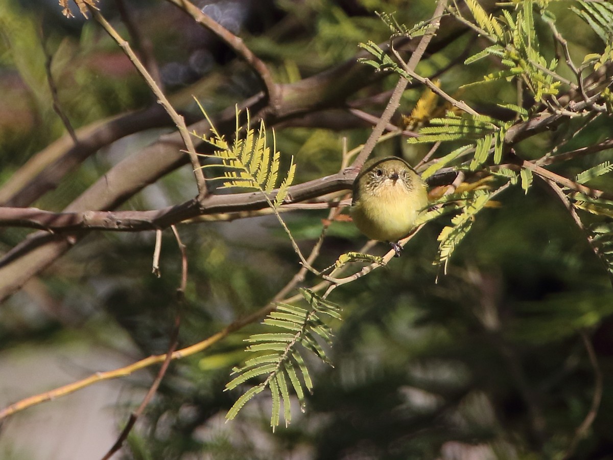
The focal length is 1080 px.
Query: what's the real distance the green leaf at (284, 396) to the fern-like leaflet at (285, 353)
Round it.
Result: 3 cm
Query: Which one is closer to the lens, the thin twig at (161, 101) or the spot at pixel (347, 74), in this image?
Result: the thin twig at (161, 101)
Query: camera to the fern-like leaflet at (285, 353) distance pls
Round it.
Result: 64 cm
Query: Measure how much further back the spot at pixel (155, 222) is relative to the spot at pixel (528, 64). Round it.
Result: 12 cm
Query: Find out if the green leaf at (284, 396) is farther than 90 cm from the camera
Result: no
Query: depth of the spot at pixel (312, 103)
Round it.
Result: 82 cm
